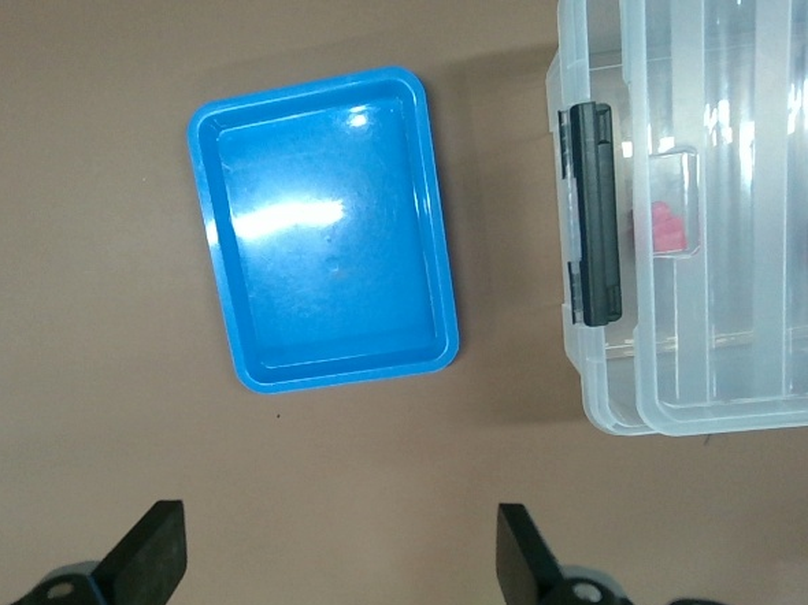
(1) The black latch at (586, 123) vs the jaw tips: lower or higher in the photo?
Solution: Higher.
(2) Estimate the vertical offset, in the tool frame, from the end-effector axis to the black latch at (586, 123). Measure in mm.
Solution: Up by 205 mm.
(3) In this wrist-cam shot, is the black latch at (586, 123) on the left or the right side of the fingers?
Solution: Right.
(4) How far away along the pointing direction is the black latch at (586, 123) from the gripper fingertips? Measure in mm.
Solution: Approx. 269 mm.
